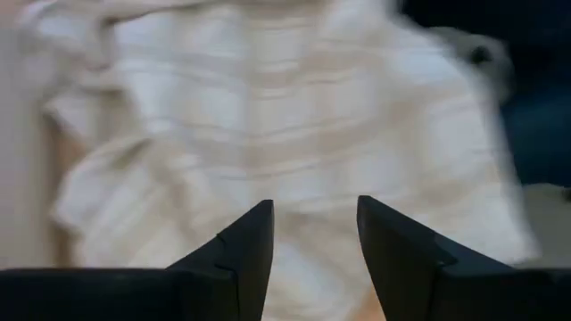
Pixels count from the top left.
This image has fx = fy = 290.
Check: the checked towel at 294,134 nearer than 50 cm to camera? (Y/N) Y
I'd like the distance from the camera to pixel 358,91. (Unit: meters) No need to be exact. ~0.29 m
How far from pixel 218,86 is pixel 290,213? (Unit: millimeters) ~145 mm
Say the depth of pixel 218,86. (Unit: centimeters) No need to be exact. ~29 cm
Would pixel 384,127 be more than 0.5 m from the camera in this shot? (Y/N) N
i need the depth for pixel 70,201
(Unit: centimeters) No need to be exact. ~26 cm
